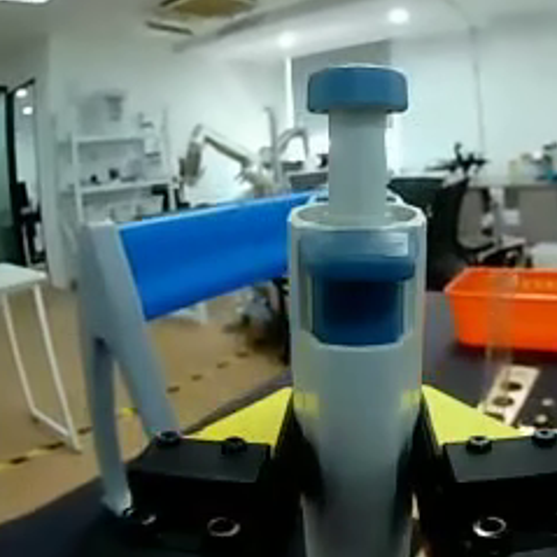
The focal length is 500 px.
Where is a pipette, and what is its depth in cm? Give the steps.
Pixel: (357, 418)
Edges: (292, 372), (420, 372)
Span in pixels = 420 − 292 = 128 px
Real span ≈ 2.1 cm
Depth = focal length × real span / span in pixels = 500 × 2.1 / 128 = 8.2 cm
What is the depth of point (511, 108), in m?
5.262
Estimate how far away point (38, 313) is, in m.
1.556
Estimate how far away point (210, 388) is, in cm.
224.7
